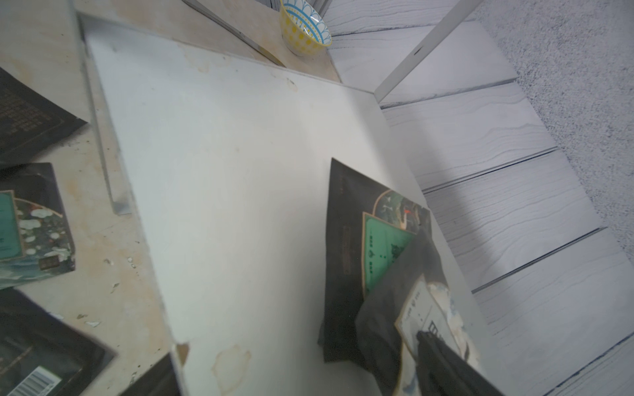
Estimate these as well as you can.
[INFO] pixel 104,29 depth estimate (centimeters): 8.5
[INFO] pixel 191,169 depth value (centimeters): 8.5
[INFO] measured distance pixel 53,217 to pixel 146,383 (centimeters): 19.3
[INFO] pixel 191,169 to pixel 104,29 dist (centimeters): 6.0
[INFO] depth reading for pixel 166,139 (centimeters): 8.3
[INFO] farther-by pixel 521,174 vs pixel 146,383 (centimeters): 29.6
[INFO] pixel 202,346 camera range (centimeters): 6.6
[INFO] pixel 53,217 depth estimate (centimeters): 17.3
